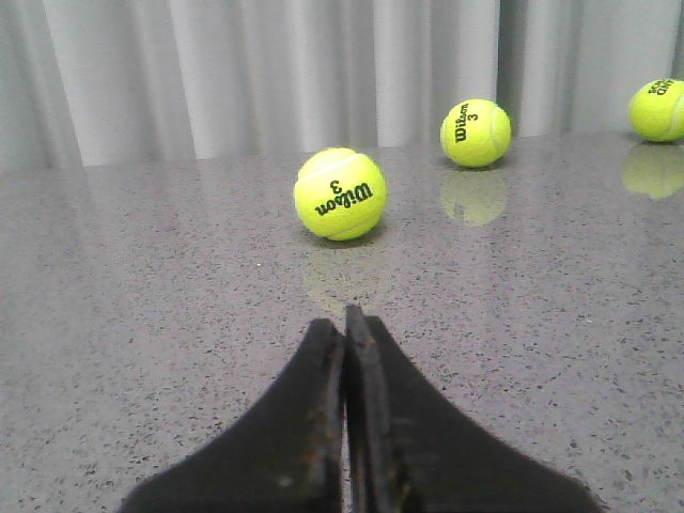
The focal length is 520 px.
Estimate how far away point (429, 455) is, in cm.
6.7
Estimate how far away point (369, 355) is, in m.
0.098
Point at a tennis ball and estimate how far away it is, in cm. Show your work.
Pixel: (476, 127)
Edges: (440, 133), (510, 133)
Apparent span = 510 - 440 = 70 px
Real span ≈ 6.5 cm
Distance = focal length · real span / apparent span = 520 · 6.5 / 70 = 48.3 cm
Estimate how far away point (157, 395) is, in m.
0.243
